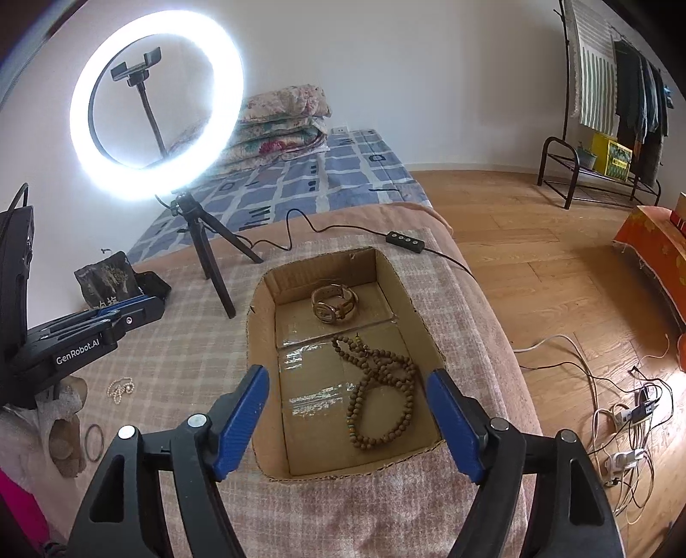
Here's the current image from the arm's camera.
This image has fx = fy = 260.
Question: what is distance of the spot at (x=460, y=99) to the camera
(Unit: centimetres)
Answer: 113.9 cm

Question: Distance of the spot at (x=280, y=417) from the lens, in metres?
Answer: 0.254 m

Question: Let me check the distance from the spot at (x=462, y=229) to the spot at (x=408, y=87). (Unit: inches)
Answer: 36.6 in

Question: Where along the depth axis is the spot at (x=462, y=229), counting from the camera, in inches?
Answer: 39.8 in

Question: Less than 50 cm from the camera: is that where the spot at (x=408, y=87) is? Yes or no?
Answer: no

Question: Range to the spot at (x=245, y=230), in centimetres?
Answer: 55.9 cm

